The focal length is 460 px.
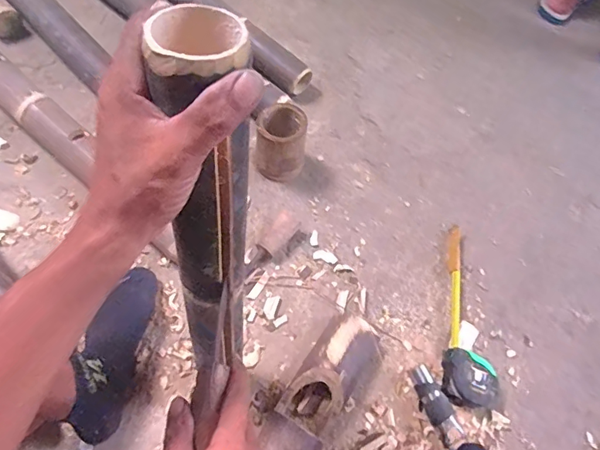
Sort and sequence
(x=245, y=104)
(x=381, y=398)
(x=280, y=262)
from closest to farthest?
(x=245, y=104) < (x=381, y=398) < (x=280, y=262)

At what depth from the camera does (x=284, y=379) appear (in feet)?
2.259

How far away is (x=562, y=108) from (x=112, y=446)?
3.527ft

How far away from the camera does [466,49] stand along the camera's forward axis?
3.510 ft

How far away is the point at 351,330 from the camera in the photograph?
0.681m

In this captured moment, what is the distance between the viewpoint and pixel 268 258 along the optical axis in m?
0.763

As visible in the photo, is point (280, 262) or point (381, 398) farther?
point (280, 262)

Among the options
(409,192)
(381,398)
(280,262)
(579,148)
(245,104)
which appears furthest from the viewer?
(579,148)

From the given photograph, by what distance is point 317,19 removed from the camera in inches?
41.09

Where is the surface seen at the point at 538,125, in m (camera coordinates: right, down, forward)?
(0.508, -0.213, 1.005)

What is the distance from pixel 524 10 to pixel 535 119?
1.269 ft

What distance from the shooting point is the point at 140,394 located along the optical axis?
64.7 centimetres

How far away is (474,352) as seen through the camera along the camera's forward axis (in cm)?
75.2

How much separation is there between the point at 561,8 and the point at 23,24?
1288mm

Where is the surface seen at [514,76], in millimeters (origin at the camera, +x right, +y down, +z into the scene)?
(480, -333, 1055)

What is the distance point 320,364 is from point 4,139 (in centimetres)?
68.3

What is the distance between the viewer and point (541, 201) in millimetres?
914

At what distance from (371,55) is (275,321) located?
622 millimetres

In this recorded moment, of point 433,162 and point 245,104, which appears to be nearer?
point 245,104

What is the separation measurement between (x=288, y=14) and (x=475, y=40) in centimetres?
44.0

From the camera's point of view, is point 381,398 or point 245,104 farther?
point 381,398

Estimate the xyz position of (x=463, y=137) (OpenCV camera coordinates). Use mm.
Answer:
(328, -176, 942)

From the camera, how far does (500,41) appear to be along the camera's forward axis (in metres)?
1.108
